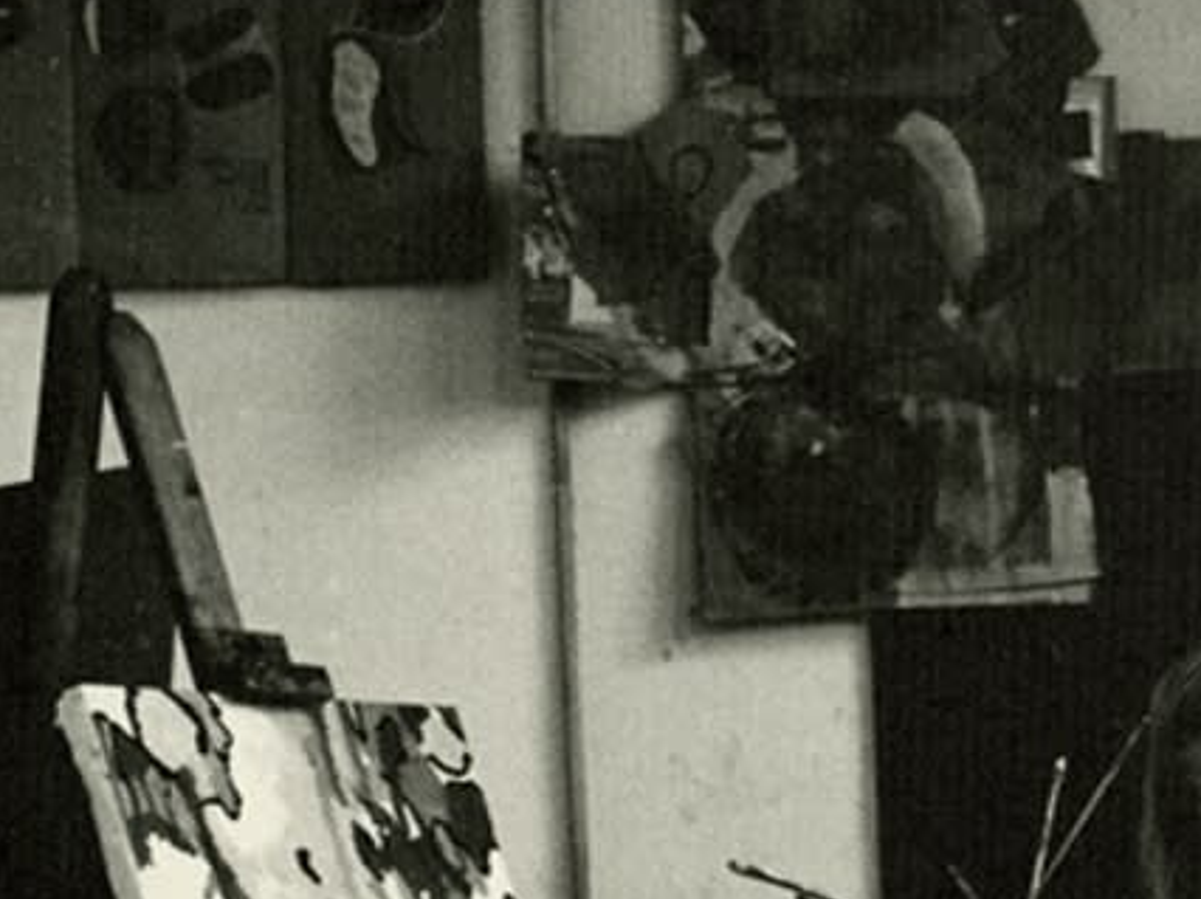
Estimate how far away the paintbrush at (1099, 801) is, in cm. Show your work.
Opposite edges: (1146, 722), (1051, 872)
Real span across the view: about 17.6 cm
Span in the image = sqrt((1146 - 1051)^2 + (872 - 722)^2) = 178 px
Focal length: about 4310 px
Distance from the camera = focal length * real span / span in the image = 4310 * 17.6 / 178 = 426.2 cm
